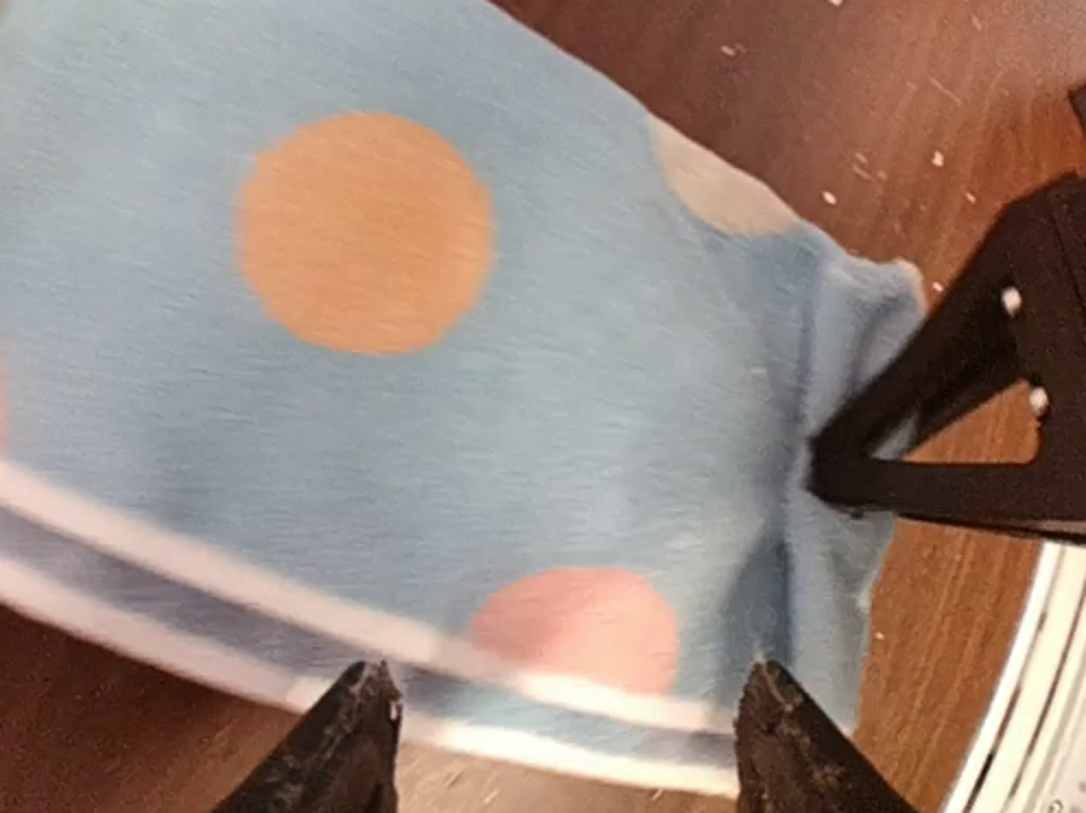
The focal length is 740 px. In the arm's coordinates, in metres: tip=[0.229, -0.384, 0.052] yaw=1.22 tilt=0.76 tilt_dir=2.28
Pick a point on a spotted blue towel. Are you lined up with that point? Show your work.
Spotted blue towel: at (300, 333)
Spot straight below the gripper: (467, 640)
Offset right in the picture ≈ -0.035 m
Offset up in the picture ≈ 0.057 m
Picture right, in the arm's axes = (cos(yaw), sin(yaw)) = (cos(1.22), sin(1.22)) = (0.344, 0.939)
Picture up, in the arm's axes = (-sin(yaw), cos(yaw)) = (-0.939, 0.344)
Move = offset right × picture right + offset up × picture up = -0.035 × (0.344, 0.939) + 0.057 × (-0.939, 0.344) = (-0.066, -0.013) m
New position = tip + move = (0.229, -0.384) + (-0.066, -0.013) = (0.163, -0.397) m
Length of the move = √((-0.066)² + (-0.013)²) = 0.067 m
Lined up (within 0.02 m)? 0.067 ≥ 0.02, so no
